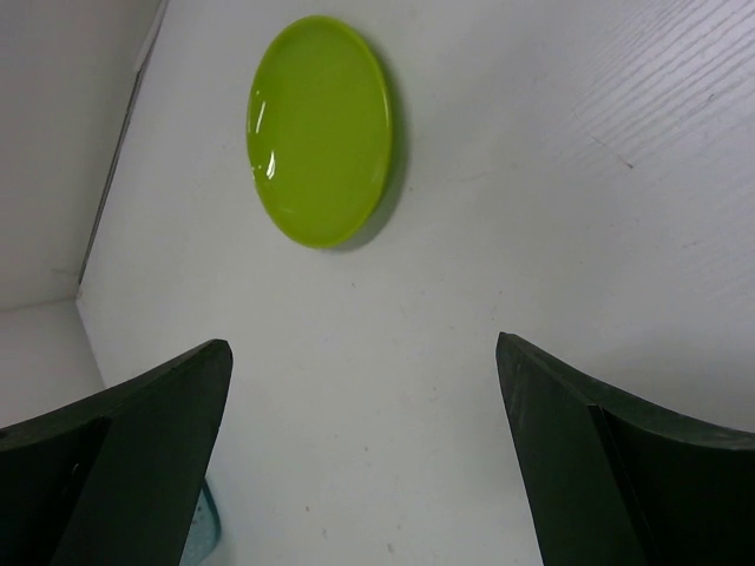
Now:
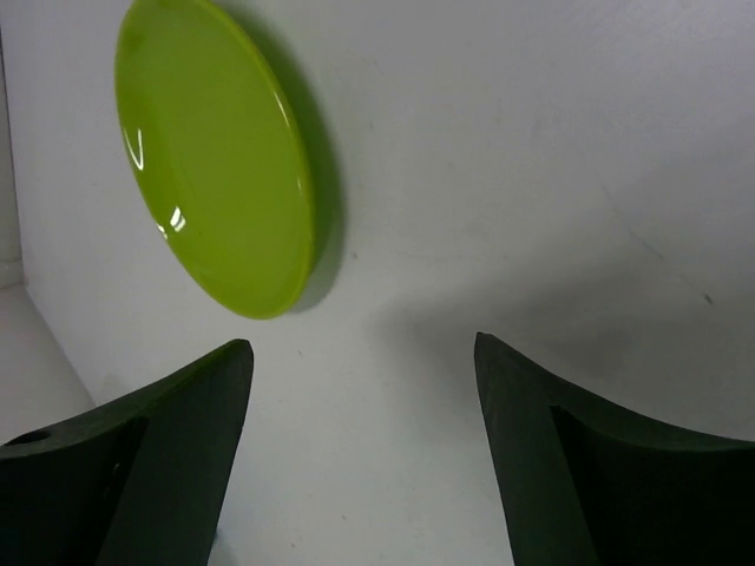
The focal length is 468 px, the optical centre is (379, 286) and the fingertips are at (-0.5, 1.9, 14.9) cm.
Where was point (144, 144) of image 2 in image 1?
[264, 112]
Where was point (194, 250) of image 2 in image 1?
[278, 194]
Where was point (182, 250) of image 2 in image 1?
[268, 197]
